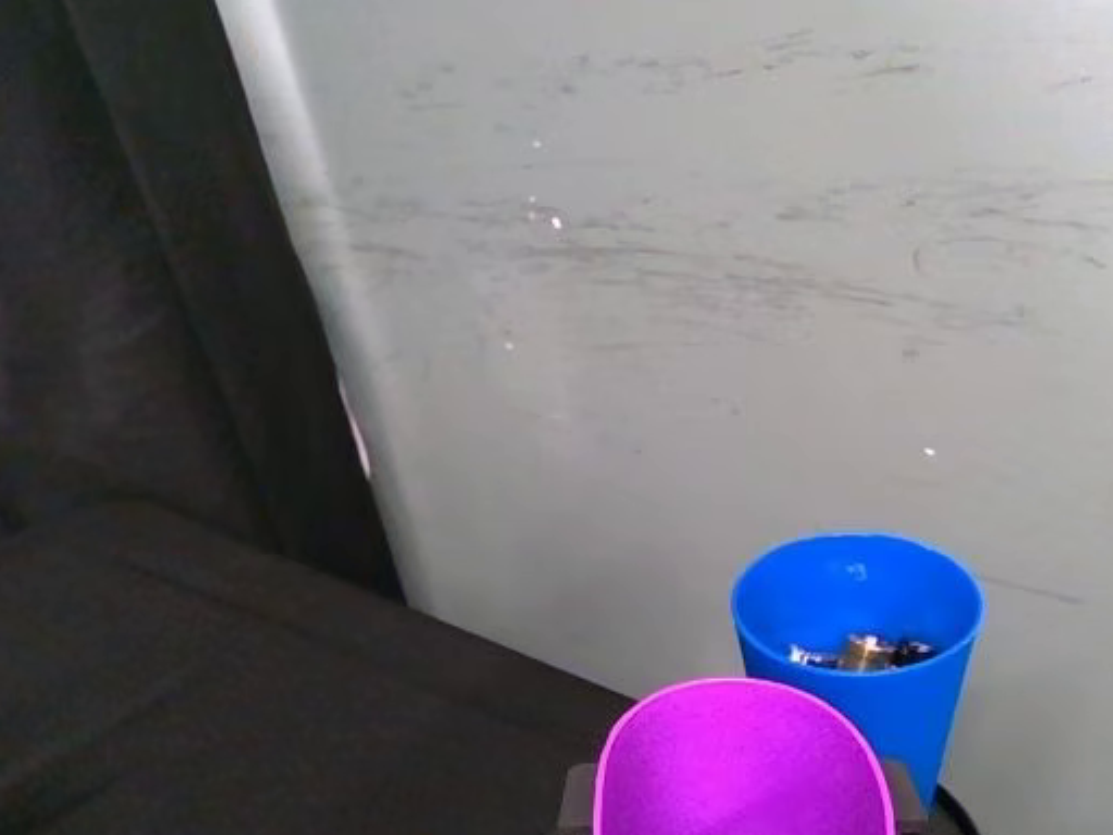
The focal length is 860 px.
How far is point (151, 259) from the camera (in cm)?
69.9
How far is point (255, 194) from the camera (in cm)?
77.2
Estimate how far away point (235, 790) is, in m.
0.419
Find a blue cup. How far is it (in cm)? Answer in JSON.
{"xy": [818, 590], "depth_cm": 24.5}
